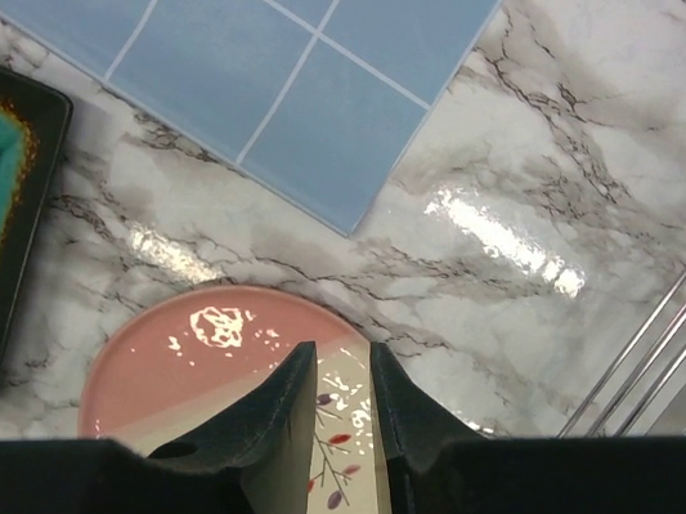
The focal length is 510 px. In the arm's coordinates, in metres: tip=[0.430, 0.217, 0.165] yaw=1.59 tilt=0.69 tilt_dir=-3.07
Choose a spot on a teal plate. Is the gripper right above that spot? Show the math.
Teal plate: pixel (8, 121)
Going straight down, the gripper lands at: (362, 277)
Offset right in the image ~ -0.188 m
Offset up in the image ~ 0.089 m
Image right, in the arm's axes = (cos(yaw), sin(yaw)) = (cos(1.59), sin(1.59)) = (-0.019, 1.000)
Image up, in the arm's axes = (-sin(yaw), cos(yaw)) = (-1.000, -0.019)
Move = offset right * image right + offset up * image up = -0.188 * (-0.019, 1.000) + 0.089 * (-1.000, -0.019) = (-0.085, -0.190) m
Target = tip + move = (0.430, 0.217) + (-0.085, -0.190) = (0.345, 0.027) m
Distance to move = sqrt((-0.085)**2 + (-0.190)**2) = 0.208 m
Lined up (within 0.02 m)? 0.208 >= 0.02, so no
